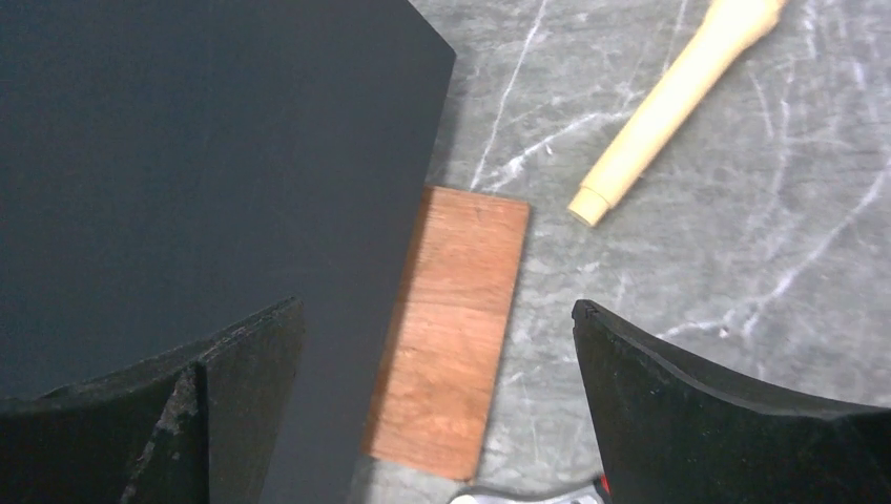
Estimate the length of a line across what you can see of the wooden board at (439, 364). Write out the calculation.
Real size ≈ 22.0 cm
Edge pixels: (418, 468), (474, 193)
Size in the image = √((474 − 418)² + (468 − 193)²) = 281 px
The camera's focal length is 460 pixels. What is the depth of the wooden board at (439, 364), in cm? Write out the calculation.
Distance = focal length × real size ÷ size in the image = 460 × 22.0 ÷ 281 = 36.0 cm
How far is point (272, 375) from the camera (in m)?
0.12
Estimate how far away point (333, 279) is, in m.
0.30
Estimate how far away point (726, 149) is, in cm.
35.8
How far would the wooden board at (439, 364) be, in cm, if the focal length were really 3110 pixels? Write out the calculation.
Distance = focal length × real size ÷ size in the image = 3110 × 22.0 ÷ 281 = 243.5 cm
